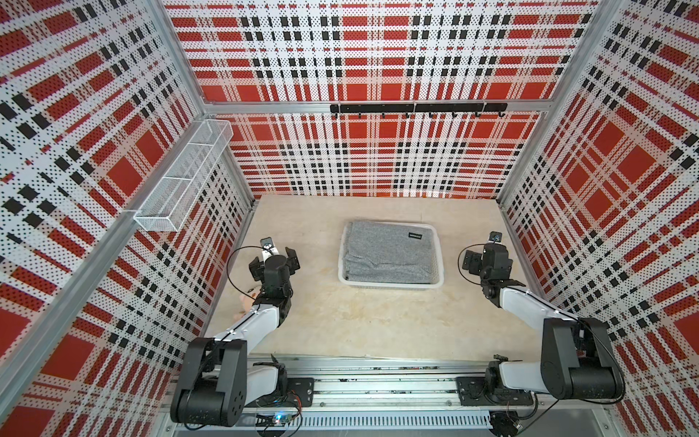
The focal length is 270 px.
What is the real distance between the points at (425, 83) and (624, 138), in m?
0.563
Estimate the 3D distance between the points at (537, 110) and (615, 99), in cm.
25.3
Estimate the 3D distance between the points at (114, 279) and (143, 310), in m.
0.123
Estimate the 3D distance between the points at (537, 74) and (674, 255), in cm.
63.0
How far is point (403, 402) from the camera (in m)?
0.739
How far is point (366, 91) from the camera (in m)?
0.893
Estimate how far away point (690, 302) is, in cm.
55.1
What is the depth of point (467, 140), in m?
1.048
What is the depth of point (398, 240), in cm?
96.1
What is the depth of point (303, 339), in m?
0.860
